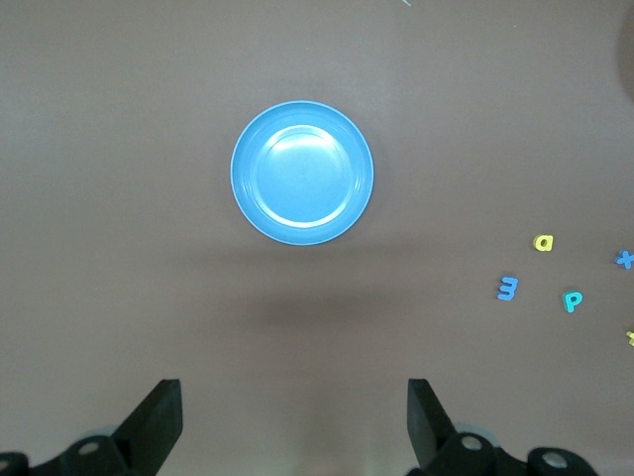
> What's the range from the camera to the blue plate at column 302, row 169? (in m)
0.546m
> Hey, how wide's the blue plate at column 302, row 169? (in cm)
19.6cm
